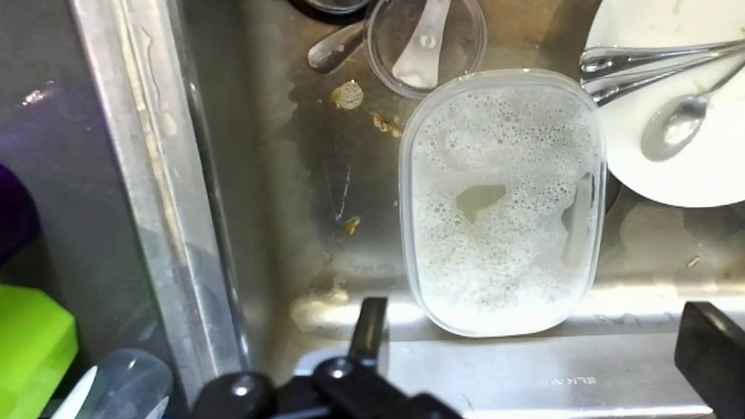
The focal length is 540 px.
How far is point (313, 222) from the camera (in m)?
0.456
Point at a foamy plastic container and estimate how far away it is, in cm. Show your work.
Location: (506, 241)
Edge pixels: (502, 69), (502, 336)
Size in the image = 336 − 69 = 267 px
Real size ≈ 21.4 cm
Distance = focal length × real size ÷ size in the image = 540 × 21.4 ÷ 267 = 43.3 cm
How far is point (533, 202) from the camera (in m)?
0.406
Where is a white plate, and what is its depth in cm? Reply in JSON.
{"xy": [744, 145], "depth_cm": 42.7}
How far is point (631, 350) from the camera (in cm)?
46.1
